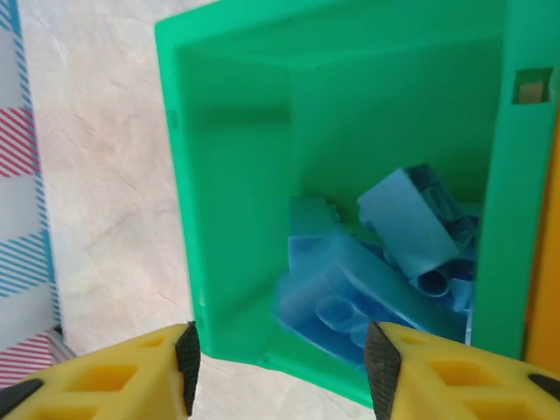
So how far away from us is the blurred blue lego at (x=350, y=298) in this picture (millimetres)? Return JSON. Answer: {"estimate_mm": 113}
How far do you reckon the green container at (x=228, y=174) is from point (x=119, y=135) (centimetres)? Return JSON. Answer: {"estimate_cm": 18.5}
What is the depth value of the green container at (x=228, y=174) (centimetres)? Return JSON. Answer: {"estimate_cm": 15.7}
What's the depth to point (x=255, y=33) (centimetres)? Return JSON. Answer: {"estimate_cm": 10.9}
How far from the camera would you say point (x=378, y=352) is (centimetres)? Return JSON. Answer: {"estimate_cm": 8.2}
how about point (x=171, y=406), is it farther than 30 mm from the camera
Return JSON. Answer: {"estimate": true}
